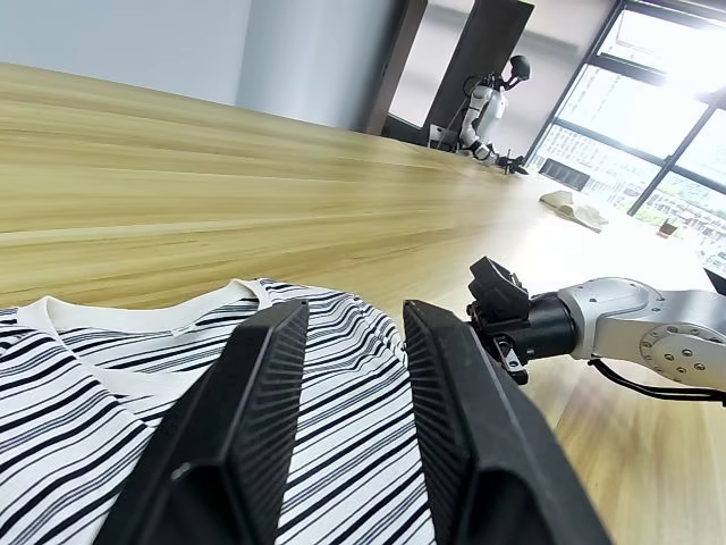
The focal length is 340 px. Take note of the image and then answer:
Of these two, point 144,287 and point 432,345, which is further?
point 144,287

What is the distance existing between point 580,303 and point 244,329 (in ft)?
0.92

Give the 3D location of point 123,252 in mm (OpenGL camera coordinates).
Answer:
(-204, 33, -289)

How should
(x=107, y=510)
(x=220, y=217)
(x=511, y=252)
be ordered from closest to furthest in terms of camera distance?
(x=107, y=510) → (x=220, y=217) → (x=511, y=252)

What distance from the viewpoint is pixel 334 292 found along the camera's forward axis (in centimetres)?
34.4

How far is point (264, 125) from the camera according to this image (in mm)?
780

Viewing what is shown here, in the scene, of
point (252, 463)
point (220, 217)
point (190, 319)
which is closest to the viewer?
point (252, 463)

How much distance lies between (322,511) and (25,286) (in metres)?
0.24

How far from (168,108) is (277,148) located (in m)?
0.20

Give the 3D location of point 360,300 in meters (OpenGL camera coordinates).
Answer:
(-0.007, -0.008, -0.338)

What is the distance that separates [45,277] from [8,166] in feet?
0.59

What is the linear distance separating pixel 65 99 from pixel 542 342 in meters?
0.70

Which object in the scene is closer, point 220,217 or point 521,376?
point 521,376

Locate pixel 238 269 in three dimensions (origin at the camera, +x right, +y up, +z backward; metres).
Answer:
(-0.123, 0.021, -0.329)

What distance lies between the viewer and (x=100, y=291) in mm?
248

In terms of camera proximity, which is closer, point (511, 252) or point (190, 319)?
point (190, 319)

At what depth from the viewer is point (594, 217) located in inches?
56.84

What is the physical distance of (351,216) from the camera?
0.54 meters

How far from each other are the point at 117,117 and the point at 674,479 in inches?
31.65

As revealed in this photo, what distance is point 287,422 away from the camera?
0.08 meters

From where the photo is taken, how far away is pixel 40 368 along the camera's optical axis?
7.16 inches

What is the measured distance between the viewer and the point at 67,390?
7.08 inches

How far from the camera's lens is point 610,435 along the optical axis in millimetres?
329
